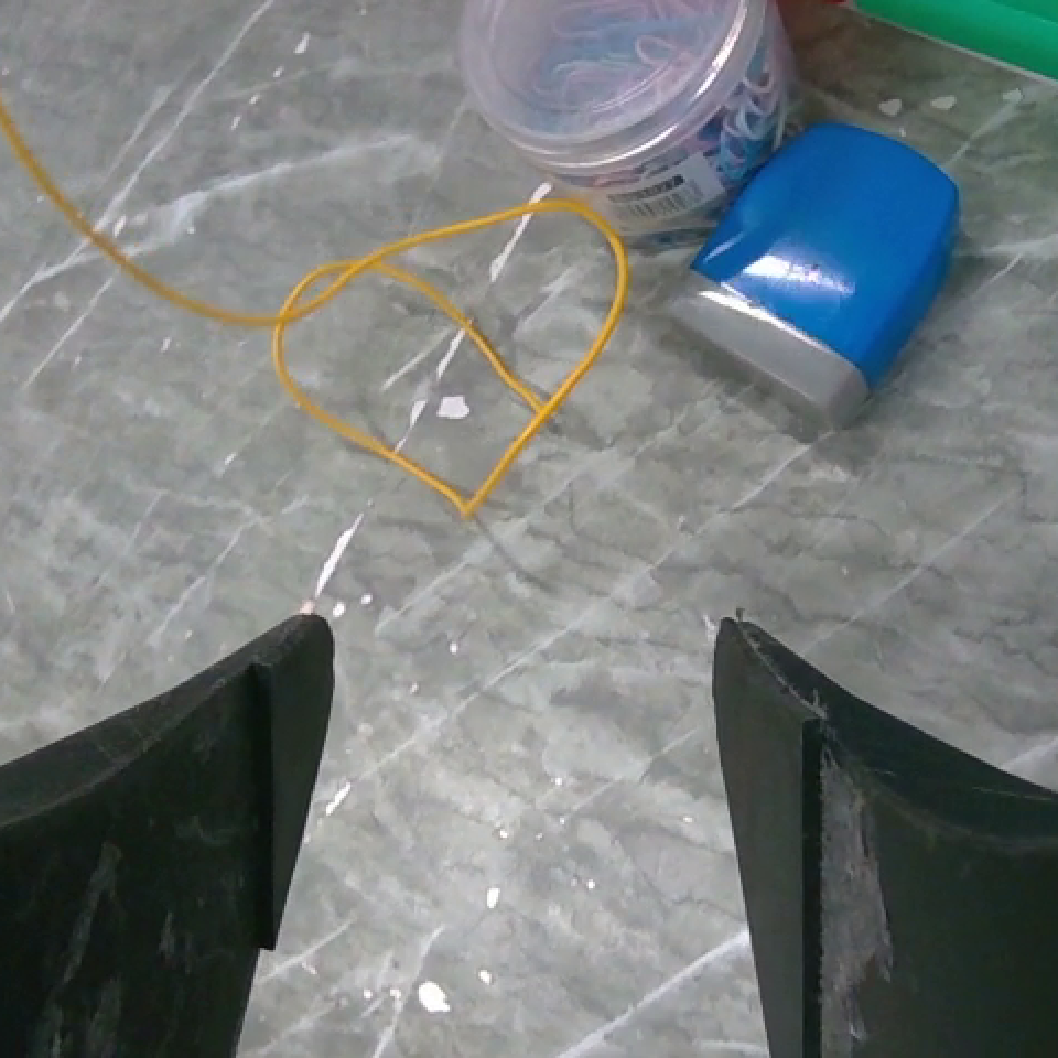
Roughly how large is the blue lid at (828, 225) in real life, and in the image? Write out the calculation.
Actual span ≈ 4.3 cm
Endpoints: (754, 177), (933, 294)
Span in pixels = sqrt((933 - 754)^2 + (294 - 177)^2) = 214 px
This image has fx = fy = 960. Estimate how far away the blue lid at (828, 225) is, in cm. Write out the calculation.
Depth = focal length * actual span / span in pixels = 960 * 4.3 / 214 = 19.3 cm
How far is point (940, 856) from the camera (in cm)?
6.1
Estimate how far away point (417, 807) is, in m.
0.232
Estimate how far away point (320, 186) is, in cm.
27.2
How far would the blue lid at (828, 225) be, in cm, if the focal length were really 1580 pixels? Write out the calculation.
Depth = focal length * actual span / span in pixels = 1580 * 4.3 / 214 = 31.7 cm
